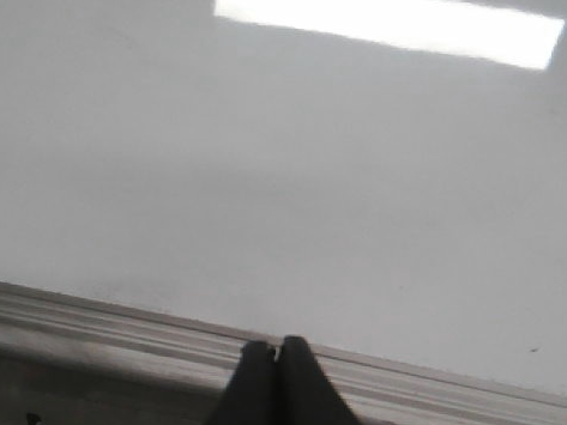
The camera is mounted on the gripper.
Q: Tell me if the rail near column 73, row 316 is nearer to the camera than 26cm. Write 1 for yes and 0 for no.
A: 1
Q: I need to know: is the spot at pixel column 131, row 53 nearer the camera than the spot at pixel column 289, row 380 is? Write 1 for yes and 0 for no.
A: 0
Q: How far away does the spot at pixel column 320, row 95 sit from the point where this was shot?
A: 20.3cm.
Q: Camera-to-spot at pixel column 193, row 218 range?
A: 18.8cm.
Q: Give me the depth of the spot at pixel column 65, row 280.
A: 18.1cm.
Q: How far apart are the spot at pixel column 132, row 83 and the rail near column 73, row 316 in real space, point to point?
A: 7.9cm.
